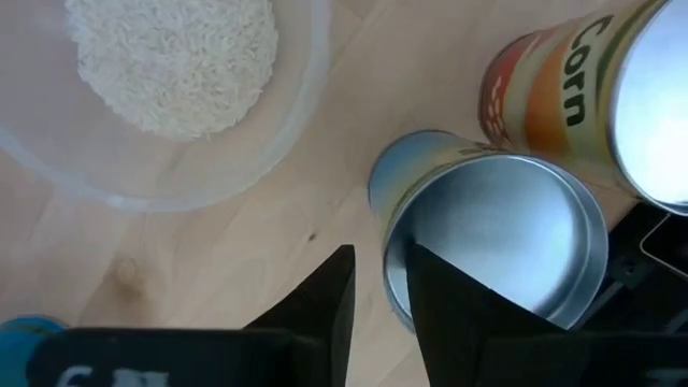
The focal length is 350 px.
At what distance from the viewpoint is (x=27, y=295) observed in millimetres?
219

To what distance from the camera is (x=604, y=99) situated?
101 mm

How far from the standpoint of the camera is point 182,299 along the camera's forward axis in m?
0.222

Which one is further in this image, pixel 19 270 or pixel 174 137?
pixel 19 270

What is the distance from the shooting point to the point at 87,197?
0.201m

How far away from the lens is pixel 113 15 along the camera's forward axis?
16.8 centimetres

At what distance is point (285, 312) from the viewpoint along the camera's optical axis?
0.211 ft

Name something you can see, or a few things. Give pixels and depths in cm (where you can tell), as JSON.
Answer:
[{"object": "blue-labelled cylindrical tin", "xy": [489, 242], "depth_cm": 11.2}, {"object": "clear round bowl", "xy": [301, 87]}]

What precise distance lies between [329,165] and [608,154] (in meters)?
0.131

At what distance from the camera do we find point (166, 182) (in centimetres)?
20.0

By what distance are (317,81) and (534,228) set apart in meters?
0.130

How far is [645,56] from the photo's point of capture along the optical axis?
0.315ft

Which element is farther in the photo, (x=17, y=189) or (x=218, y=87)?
(x=17, y=189)

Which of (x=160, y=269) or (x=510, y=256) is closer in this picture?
(x=510, y=256)

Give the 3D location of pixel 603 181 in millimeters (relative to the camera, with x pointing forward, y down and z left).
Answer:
(116, -5, -86)

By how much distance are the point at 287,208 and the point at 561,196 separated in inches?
5.62

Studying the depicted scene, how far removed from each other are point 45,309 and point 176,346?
0.863 feet

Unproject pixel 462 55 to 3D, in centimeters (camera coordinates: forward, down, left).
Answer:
(18.5, -7.6, -6.2)
